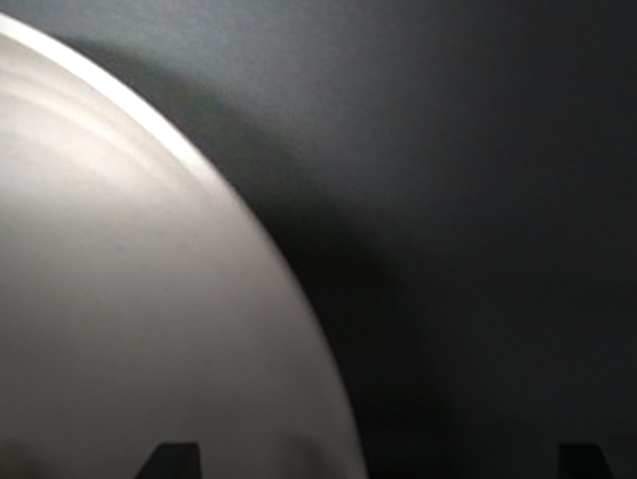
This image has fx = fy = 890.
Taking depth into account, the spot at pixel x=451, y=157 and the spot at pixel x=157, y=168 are 5.5 cm apart.
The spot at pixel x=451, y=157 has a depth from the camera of 16.7 cm.
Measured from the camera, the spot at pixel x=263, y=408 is 17.9 cm away.
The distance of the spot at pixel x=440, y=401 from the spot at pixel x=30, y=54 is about 10.1 cm.
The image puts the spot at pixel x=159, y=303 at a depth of 18.4 cm.
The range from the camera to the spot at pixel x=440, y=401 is 17.9 cm.
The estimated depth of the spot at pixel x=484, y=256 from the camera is 16.9 cm.
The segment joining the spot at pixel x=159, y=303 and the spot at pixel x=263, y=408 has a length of 3.0 cm.
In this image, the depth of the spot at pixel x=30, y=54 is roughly 16.3 cm.
